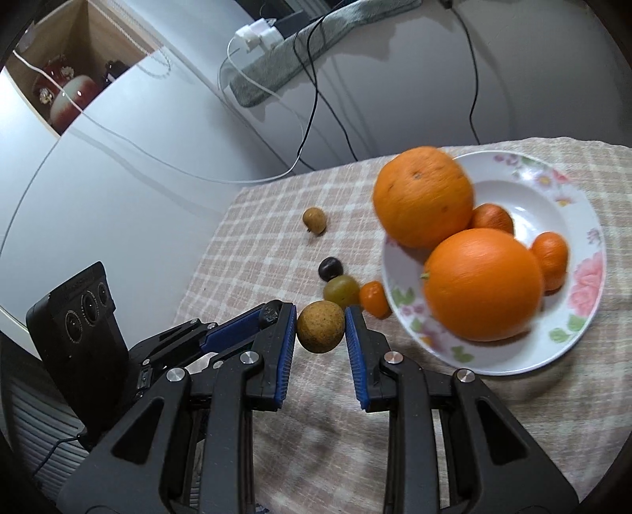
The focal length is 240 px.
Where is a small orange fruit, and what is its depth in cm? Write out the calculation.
Location: (373, 299)
Edges: (367, 282), (379, 319)
Span in the image = sqrt((379 - 367)^2 + (319 - 282)^2) = 39 px
True span ≈ 3.1 cm
Distance = focal length * true span / span in the image = 240 * 3.1 / 39 = 19.1 cm
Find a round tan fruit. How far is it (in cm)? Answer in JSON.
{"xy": [320, 327], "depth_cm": 11.0}
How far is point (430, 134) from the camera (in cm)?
38.1
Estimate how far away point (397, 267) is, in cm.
17.3
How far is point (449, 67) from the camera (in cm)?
25.0
